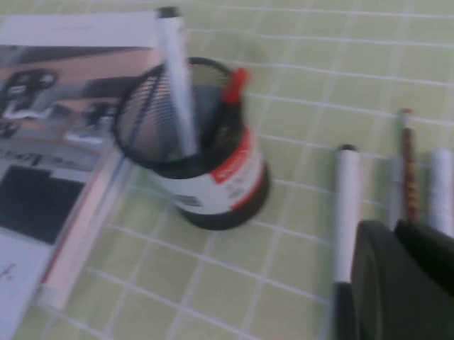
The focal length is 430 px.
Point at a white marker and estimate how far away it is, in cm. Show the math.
Location: (171, 26)
Edge pixels: (170, 82), (190, 79)
Size in pixels = √((190 − 170)² + (82 − 79)²) = 20 px
True size ≈ 1.3 cm
Depth = focal length × true size ÷ size in pixels = 430 × 1.3 ÷ 20 = 27.9 cm
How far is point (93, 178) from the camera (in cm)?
32.0
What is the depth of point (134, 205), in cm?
37.3
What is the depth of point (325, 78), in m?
0.390
